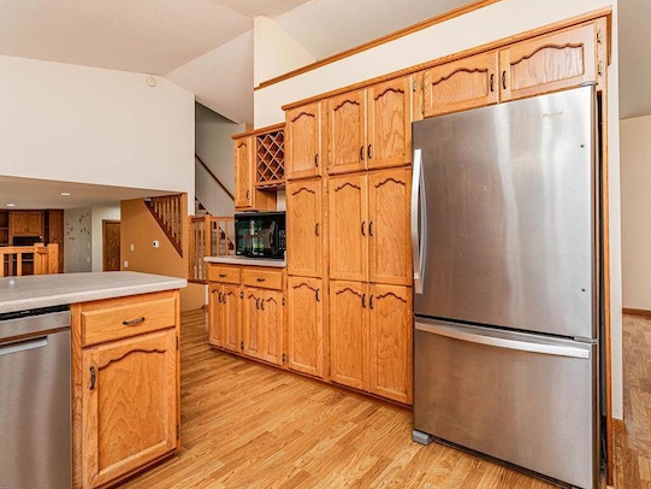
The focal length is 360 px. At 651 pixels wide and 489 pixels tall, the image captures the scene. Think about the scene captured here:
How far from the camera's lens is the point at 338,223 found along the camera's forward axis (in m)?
2.63

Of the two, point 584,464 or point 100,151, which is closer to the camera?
point 584,464

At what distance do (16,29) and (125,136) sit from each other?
5.25ft

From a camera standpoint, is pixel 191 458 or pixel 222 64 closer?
pixel 191 458

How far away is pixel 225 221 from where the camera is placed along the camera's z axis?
5.40 m

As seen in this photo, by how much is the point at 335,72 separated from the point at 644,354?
3921 millimetres

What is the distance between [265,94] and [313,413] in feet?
10.5

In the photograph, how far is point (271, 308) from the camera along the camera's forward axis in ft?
10.1

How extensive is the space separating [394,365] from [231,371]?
1462 millimetres

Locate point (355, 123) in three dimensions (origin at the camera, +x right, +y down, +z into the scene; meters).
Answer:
(0.21, -0.85, 2.55)

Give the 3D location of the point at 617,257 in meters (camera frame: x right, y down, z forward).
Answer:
(1.75, 0.08, 2.19)

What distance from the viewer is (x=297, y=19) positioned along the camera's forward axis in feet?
12.9

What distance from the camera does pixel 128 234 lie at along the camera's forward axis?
692 cm

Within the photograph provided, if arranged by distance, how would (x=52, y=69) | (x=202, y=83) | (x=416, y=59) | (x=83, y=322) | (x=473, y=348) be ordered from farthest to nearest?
(x=202, y=83)
(x=52, y=69)
(x=416, y=59)
(x=473, y=348)
(x=83, y=322)

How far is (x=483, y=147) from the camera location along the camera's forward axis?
5.82 feet

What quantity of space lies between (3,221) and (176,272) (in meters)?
5.97

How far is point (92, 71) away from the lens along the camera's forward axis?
4.70 metres

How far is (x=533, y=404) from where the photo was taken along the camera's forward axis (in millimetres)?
1652

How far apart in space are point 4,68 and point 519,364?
18.5 ft

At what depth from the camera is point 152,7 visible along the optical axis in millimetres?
3641

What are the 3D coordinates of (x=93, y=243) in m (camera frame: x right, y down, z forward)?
(-5.78, -0.01, 8.98)

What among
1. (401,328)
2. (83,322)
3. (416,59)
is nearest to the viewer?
(83,322)

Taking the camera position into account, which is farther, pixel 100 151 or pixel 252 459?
pixel 100 151
